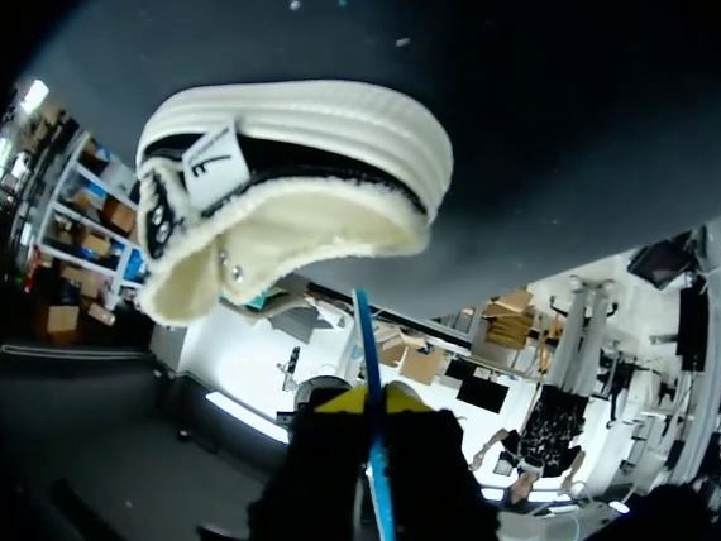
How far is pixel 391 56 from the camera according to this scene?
0.236ft

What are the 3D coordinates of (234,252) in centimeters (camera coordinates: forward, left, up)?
(16.9, 8.7, 1.3)

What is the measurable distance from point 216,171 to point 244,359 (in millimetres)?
4171

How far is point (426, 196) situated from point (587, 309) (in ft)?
6.92

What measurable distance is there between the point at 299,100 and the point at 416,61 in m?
0.05

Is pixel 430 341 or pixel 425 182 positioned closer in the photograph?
pixel 425 182

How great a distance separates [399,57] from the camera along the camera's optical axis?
71 millimetres

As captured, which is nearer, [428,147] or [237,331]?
[428,147]

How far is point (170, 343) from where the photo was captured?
3.39 meters

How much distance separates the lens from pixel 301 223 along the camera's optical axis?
15.9 centimetres

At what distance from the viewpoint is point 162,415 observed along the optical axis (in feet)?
10.17

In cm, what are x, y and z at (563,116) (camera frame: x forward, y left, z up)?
(6.1, -7.0, 5.6)

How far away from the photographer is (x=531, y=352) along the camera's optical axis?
2.98 m

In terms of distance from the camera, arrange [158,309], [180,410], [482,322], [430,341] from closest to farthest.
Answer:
[158,309]
[430,341]
[482,322]
[180,410]

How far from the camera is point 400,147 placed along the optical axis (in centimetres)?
8.8

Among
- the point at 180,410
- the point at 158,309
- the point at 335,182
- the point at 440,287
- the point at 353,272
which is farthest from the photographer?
the point at 180,410

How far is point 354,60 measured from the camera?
0.08 metres

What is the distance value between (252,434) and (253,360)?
1138 mm

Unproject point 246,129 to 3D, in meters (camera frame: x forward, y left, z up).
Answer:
(0.097, 0.050, 0.062)

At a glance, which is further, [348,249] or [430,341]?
[430,341]

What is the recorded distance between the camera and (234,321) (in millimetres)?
3788

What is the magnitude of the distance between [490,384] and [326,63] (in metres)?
3.51

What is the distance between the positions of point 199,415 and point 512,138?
4.83m
